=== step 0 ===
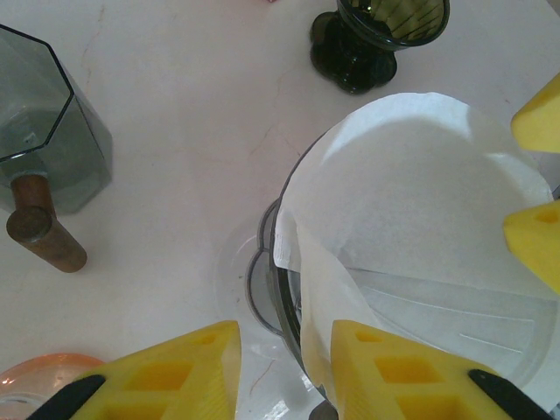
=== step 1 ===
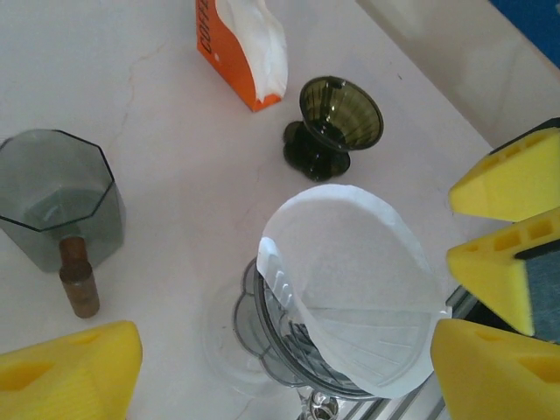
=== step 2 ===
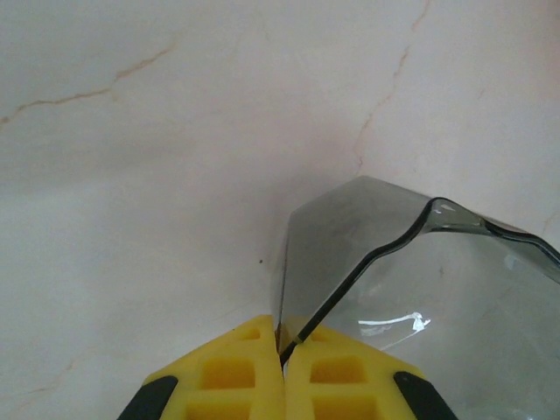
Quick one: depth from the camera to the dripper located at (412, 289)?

About 8in

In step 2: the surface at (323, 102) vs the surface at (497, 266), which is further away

The surface at (497, 266)

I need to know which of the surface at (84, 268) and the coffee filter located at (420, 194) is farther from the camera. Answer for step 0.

The surface at (84, 268)

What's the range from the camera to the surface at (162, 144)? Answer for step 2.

About 6in

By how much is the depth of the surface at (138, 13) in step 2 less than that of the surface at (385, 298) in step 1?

2in

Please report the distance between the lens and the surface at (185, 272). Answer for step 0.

About 10in

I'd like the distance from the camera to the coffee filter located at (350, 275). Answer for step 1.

About 8in

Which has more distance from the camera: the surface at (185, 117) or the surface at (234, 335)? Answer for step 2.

The surface at (185, 117)

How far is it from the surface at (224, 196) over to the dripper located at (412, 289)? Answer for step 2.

About 5in

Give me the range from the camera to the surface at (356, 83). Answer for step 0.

About 13in

